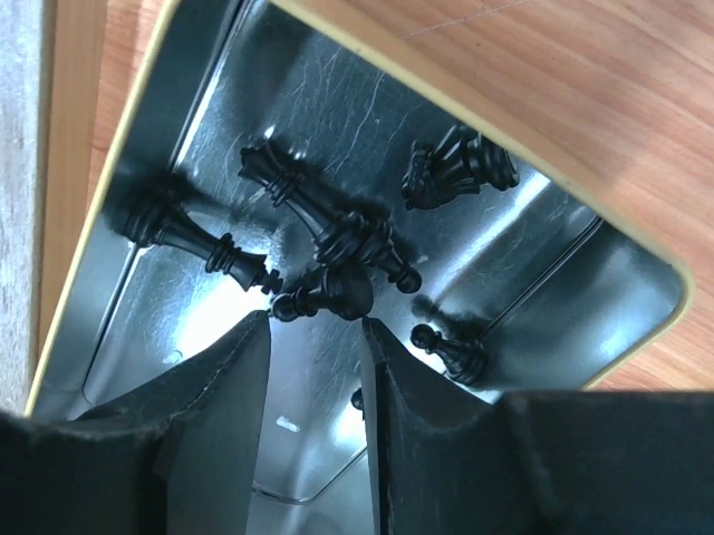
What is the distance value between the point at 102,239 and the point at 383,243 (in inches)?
3.11

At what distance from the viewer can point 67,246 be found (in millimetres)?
151

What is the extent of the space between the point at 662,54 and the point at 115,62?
142mm

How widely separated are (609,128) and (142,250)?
0.142 meters

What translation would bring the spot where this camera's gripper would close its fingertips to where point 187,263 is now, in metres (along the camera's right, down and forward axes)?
(-0.042, -0.018, 0.006)

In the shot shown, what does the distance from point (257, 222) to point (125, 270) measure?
0.050m

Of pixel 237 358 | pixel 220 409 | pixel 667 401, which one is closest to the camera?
pixel 667 401

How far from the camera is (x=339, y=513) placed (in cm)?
21.2

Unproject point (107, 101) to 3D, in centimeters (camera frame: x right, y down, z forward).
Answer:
(-7.3, -4.8, 13.5)

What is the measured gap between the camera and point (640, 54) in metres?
0.120

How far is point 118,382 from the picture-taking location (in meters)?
0.188

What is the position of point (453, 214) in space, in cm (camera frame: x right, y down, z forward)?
(2.8, -1.5, 14.1)

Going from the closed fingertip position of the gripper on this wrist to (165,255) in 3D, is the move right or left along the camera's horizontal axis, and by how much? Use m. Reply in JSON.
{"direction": "left", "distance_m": 0.049}

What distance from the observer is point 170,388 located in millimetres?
85

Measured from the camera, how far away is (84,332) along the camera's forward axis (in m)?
0.158

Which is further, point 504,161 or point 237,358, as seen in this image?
point 504,161

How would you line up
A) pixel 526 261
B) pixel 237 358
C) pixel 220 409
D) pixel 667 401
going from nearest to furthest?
pixel 667 401 → pixel 220 409 → pixel 237 358 → pixel 526 261

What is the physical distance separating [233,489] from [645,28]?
0.139 meters

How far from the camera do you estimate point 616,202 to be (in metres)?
0.132

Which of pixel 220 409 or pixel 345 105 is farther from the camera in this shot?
pixel 345 105

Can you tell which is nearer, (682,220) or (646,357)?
(682,220)

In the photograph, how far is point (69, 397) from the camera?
0.187 meters

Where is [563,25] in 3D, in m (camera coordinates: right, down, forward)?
(0.050, -0.059, 0.118)

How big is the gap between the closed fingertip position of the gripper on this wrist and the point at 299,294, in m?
0.010

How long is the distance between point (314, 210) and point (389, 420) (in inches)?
2.99

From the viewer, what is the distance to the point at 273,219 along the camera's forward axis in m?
0.145

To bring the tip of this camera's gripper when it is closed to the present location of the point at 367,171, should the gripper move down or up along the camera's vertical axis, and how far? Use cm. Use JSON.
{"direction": "up", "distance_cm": 4.4}
